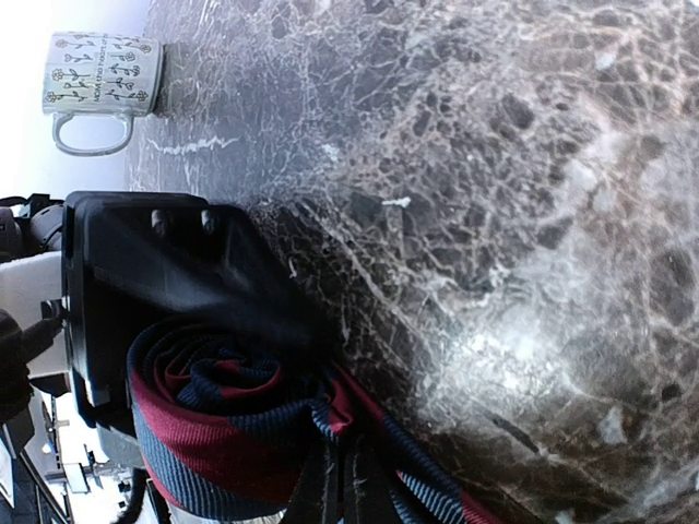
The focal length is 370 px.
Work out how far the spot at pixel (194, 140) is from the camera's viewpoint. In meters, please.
Approx. 0.208 m.
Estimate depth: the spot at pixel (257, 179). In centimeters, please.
Approx. 14.0 cm.
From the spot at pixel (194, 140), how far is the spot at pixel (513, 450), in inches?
Approx. 8.7 in.
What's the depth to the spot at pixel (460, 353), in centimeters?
Approx. 7.2 cm.
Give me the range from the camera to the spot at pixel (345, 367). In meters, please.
Approx. 0.103 m.
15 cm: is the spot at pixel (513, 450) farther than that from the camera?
Nope.
